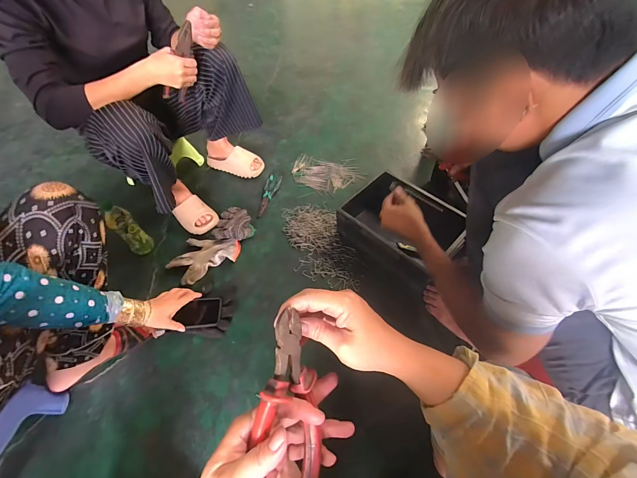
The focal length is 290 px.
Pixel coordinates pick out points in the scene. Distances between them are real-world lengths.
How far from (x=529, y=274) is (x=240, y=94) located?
881 millimetres

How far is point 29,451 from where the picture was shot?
664 millimetres

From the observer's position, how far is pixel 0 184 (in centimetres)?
114.9

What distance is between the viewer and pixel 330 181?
111.6cm

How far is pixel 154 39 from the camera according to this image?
0.87m

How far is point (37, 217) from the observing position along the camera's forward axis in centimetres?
56.9

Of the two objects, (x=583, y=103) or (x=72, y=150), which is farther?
(x=72, y=150)

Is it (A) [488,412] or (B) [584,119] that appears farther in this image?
(B) [584,119]

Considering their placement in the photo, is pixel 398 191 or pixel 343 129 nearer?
pixel 398 191

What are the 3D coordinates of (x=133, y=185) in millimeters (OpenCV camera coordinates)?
(-724, -210, 1151)

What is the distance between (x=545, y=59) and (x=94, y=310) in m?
0.81

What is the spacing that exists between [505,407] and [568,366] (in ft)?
1.00

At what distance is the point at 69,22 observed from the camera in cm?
66.2

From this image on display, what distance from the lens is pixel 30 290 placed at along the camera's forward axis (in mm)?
515

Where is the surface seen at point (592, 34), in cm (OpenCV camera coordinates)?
(25.0, -18.7, 26.8)

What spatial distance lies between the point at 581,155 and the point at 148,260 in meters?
1.06

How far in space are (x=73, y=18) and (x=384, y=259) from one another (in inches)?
37.46

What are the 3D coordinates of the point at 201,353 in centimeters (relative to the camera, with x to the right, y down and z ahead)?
(-30.4, 29.5, 76.0)

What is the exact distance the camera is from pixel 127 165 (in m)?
0.72

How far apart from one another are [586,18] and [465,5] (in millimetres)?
105

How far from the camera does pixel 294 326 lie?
0.27 meters

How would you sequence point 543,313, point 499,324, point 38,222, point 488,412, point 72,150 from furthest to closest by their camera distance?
1. point 72,150
2. point 38,222
3. point 499,324
4. point 543,313
5. point 488,412

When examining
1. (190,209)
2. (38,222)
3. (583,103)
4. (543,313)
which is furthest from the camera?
(190,209)
